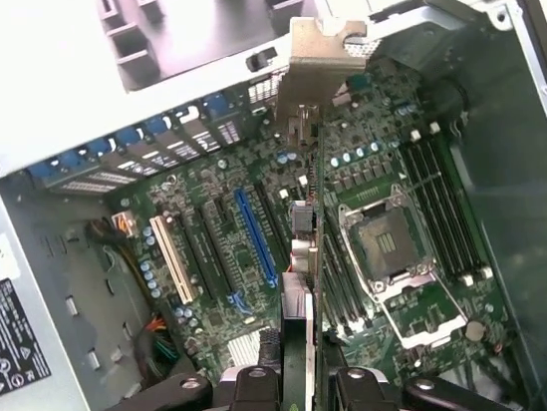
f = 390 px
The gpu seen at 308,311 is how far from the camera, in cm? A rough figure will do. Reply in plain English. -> From the viewpoint of this photo, the gpu seen at 308,311 is 13 cm away.
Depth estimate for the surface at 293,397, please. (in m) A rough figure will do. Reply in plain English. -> Relative to the camera, the surface at 293,397 sits at a depth of 0.12 m.
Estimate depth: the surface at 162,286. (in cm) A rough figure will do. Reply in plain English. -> In this image, the depth of the surface at 162,286 is roughly 38 cm.
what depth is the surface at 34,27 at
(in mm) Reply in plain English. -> The surface at 34,27 sits 400 mm from the camera.
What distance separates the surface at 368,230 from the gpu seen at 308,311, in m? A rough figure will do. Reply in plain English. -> In the real scene, the surface at 368,230 and the gpu seen at 308,311 are separated by 0.26 m, point to point.
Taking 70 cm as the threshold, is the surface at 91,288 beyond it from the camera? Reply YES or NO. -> NO.
